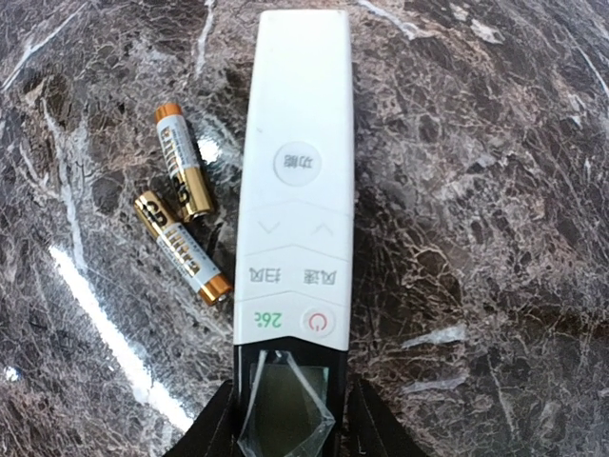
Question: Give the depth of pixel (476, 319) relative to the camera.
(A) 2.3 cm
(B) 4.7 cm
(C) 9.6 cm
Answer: C

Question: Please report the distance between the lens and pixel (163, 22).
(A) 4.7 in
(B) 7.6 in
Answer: A

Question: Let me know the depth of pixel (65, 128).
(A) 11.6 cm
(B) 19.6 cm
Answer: A

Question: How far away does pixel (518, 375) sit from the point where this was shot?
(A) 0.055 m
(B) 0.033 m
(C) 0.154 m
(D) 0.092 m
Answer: D

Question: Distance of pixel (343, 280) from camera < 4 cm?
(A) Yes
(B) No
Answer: B

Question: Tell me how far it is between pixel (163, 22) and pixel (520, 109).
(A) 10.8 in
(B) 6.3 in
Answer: B

